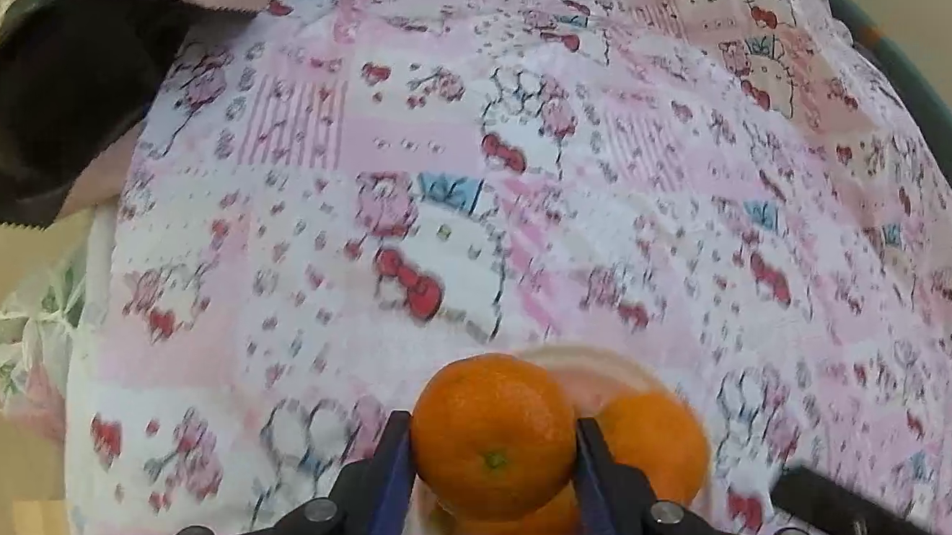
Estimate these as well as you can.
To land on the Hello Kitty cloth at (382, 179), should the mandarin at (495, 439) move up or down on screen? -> Up
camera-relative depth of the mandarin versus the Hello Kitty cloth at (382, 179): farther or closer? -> Closer
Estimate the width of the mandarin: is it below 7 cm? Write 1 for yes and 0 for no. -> 1
